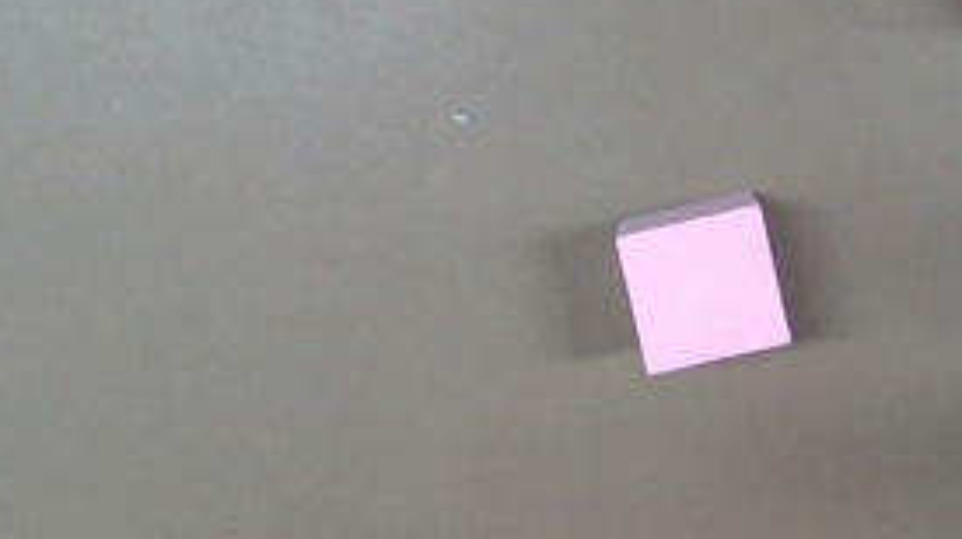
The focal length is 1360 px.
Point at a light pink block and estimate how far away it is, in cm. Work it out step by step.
Pixel: (694, 260)
Edges: (685, 208), (719, 358)
Span in the image = sqrt((719 - 685)**2 + (358 - 208)**2) = 154 px
Actual span ~ 6.3 cm
Depth = focal length * actual span / span in the image = 1360 * 6.3 / 154 = 55.6 cm
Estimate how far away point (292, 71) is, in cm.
61.2
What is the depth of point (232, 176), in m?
0.621
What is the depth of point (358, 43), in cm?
60.9
